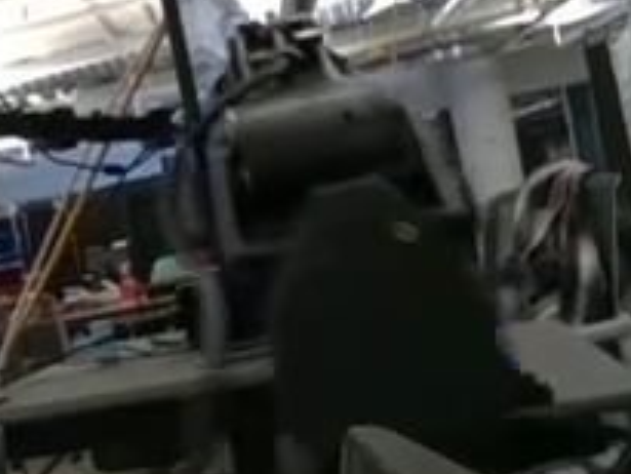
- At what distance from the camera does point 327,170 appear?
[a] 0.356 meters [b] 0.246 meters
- a
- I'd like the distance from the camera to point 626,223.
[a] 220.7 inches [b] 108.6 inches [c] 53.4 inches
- b
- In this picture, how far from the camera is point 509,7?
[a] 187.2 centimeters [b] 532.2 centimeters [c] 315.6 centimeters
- b
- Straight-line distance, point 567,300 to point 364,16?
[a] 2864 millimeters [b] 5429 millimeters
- a
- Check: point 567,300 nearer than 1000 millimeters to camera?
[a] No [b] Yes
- a
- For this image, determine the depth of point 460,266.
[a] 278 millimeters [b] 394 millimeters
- a
